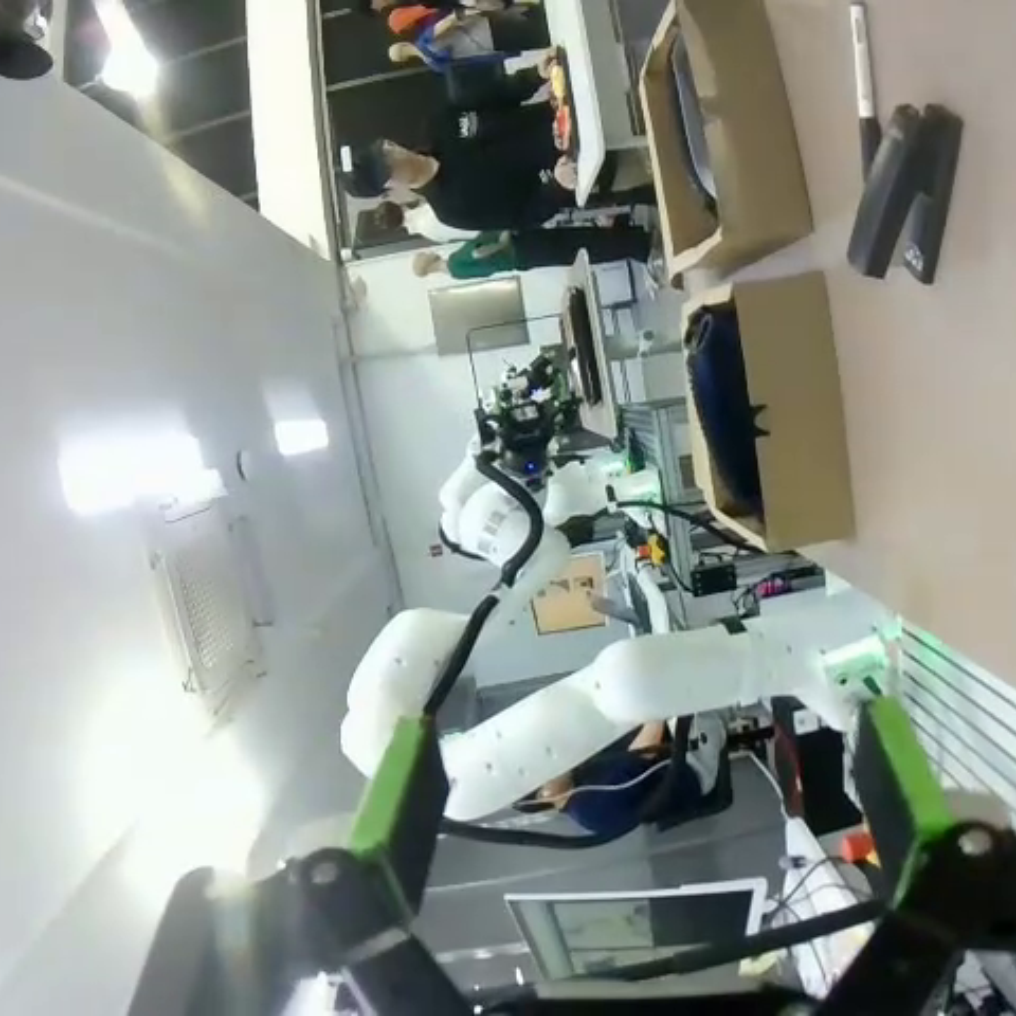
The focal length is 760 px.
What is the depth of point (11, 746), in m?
1.668
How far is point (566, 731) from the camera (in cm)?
91.0
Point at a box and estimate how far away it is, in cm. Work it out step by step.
Pixel: (782, 312)
Edges: (749, 282), (782, 549)
Size in the image = √((782 − 749)² + (549 − 282)²) = 269 px
Actual size ≈ 23.6 cm
Depth = focal length × actual size ÷ size in the image = 760 × 23.6 ÷ 269 = 66.7 cm
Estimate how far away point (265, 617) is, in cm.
357.9
